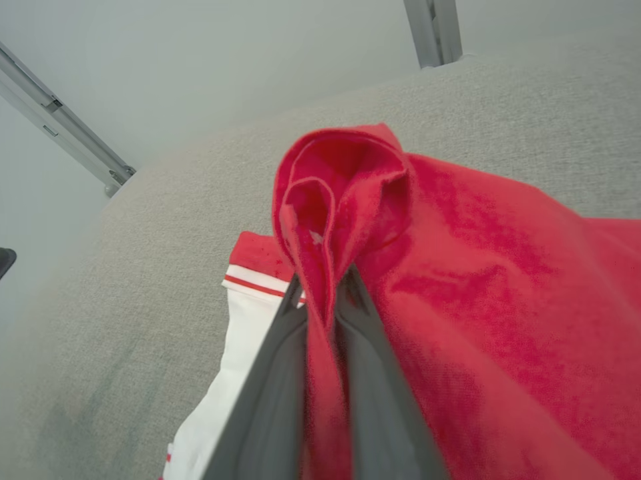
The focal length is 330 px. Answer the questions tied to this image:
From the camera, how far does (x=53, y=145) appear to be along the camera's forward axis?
2.306ft

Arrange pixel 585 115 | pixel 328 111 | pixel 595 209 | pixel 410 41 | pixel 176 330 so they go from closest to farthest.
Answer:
pixel 595 209
pixel 585 115
pixel 176 330
pixel 328 111
pixel 410 41

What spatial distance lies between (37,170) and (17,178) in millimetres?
40

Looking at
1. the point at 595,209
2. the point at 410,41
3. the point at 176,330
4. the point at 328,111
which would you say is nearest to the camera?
the point at 595,209

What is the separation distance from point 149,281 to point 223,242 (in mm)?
89

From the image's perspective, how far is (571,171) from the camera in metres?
0.186

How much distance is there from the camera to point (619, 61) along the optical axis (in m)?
0.226

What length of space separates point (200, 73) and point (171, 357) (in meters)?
0.666

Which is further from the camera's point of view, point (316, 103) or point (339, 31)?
point (339, 31)

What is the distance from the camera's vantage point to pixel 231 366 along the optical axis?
0.637 feet

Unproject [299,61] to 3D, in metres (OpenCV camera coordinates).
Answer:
(-0.044, -0.363, 0.663)

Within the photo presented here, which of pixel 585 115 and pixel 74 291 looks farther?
pixel 74 291

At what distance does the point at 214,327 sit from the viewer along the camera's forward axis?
23.9 cm

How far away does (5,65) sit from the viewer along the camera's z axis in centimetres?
60.4

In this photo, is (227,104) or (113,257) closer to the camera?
(113,257)

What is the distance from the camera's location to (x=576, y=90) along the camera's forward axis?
0.224m

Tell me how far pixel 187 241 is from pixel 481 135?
272 millimetres

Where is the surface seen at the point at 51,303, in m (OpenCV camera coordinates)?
(-0.334, 0.078, 0.393)

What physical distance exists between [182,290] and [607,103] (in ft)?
1.101

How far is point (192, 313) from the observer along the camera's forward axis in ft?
0.849

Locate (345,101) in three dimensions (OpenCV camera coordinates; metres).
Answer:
(0.028, -0.157, 0.373)

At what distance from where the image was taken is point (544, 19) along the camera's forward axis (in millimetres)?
507

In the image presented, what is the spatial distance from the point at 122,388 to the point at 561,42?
460mm
